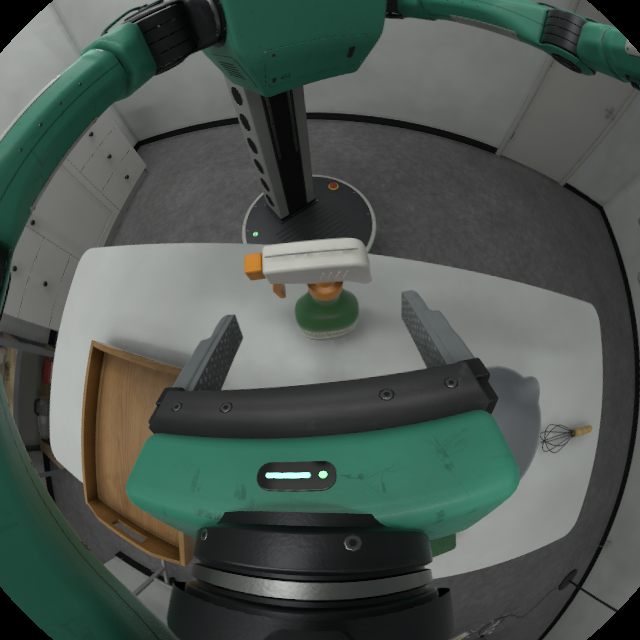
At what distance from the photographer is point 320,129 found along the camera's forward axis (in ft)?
5.015

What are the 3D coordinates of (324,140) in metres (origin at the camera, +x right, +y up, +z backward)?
(0.032, 1.291, -1.488)

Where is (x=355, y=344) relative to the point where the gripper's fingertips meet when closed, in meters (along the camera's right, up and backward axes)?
(0.055, -0.040, -0.214)

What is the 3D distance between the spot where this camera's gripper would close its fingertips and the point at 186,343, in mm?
325

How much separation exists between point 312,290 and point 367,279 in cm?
4.7

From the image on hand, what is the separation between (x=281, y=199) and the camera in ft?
2.870

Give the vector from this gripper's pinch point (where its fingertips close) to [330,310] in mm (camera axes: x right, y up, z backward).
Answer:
(12, 7, -93)

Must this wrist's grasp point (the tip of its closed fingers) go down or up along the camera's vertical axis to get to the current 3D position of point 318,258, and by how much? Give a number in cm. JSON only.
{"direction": "up", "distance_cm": 4.0}

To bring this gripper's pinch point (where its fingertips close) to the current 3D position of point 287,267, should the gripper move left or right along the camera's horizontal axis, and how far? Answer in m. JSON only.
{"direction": "left", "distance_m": 0.021}

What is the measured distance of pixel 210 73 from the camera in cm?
109.6

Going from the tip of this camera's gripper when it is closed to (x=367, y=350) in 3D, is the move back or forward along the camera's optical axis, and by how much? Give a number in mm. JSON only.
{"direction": "forward", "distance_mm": 210}

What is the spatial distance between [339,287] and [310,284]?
0.025 metres

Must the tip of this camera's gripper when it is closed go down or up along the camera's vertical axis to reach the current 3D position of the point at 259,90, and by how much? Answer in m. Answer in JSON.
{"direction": "up", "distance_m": 0.419}

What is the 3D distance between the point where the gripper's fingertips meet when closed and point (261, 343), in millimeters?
241

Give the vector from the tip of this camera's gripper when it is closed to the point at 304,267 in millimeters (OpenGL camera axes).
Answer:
(-9, 33, -5)

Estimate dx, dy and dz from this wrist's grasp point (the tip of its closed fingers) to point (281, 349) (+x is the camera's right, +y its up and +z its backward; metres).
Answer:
(-0.058, -0.048, -0.217)

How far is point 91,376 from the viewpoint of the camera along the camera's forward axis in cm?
34.7

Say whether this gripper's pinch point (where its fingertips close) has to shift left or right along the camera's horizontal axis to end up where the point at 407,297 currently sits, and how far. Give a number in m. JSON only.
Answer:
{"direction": "right", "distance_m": 0.055}

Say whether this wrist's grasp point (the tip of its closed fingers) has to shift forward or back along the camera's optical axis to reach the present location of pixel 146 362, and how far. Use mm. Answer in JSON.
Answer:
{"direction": "forward", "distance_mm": 157}

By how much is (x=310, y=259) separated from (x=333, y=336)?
0.191 metres
